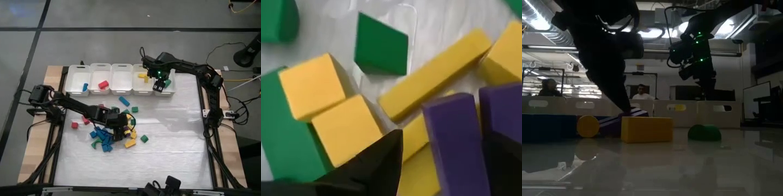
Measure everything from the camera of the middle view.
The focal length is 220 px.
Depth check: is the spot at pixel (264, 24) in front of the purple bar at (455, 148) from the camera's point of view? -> no
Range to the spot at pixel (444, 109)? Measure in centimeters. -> 10.8 centimeters
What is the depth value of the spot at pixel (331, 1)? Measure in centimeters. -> 16.9 centimeters
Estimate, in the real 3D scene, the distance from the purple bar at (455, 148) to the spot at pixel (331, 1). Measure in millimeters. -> 136 millimeters
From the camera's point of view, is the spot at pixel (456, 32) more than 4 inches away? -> yes
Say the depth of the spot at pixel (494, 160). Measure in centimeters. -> 8.5 centimeters
